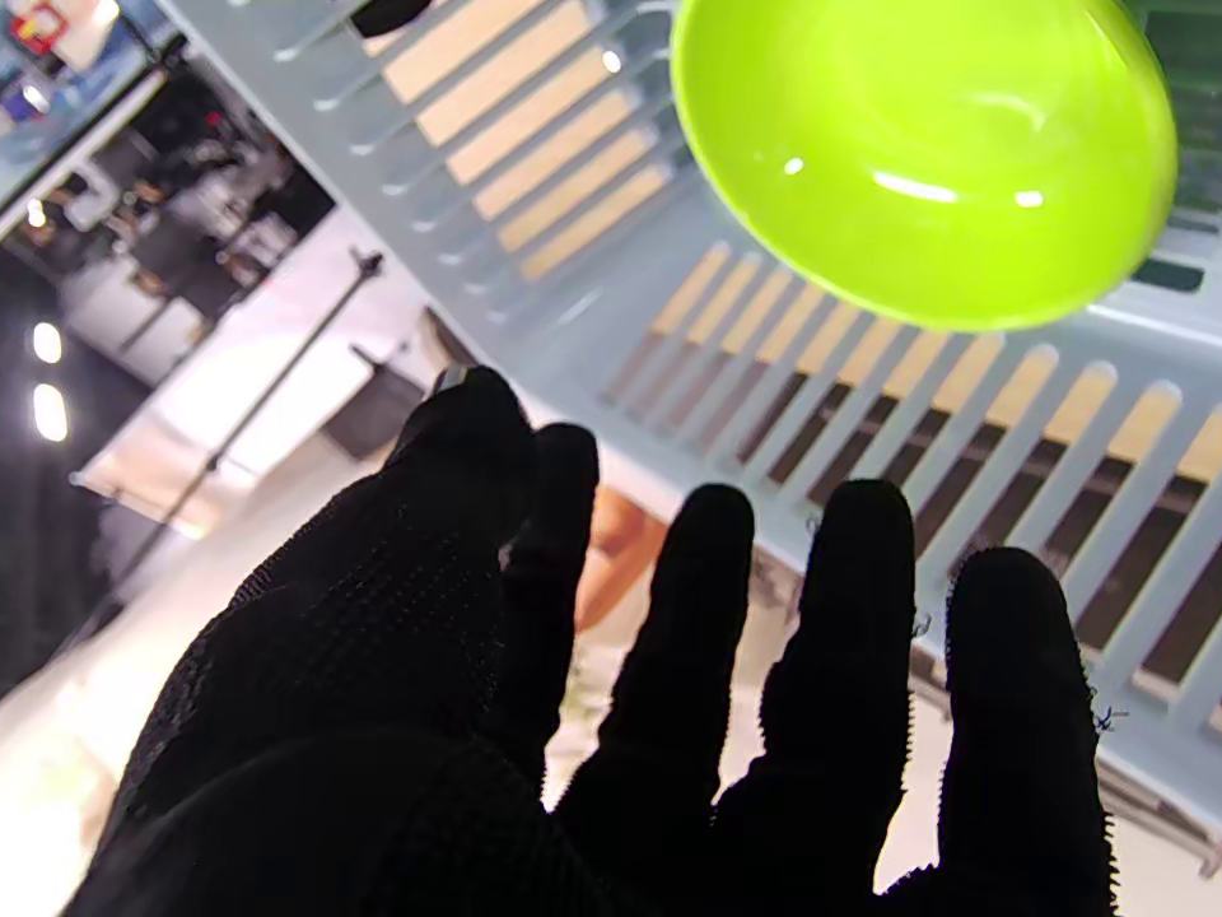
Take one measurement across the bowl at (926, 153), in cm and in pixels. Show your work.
True size: about 14.6 cm
Edge pixels: (700, 166), (1176, 166)
Apparent size = 1176 - 700 = 476 px
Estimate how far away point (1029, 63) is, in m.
0.205
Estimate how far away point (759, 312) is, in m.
0.345
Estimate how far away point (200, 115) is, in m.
3.409
